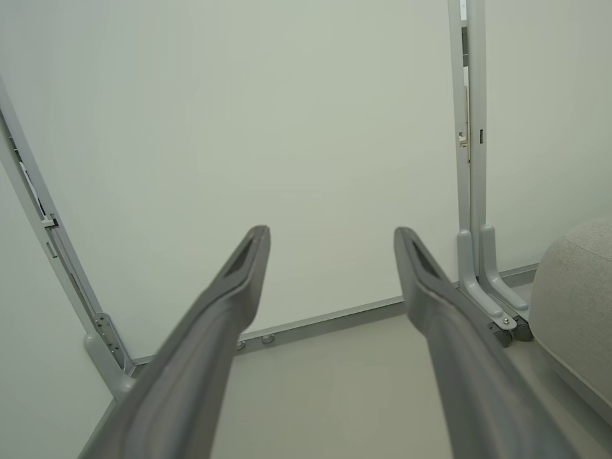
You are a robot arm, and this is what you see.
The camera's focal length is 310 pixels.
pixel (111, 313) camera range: 0.81 m
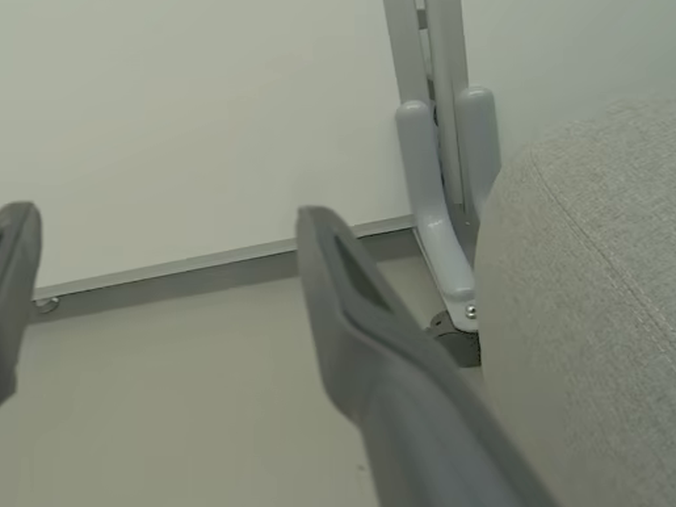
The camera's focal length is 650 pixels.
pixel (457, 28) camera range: 0.75 m
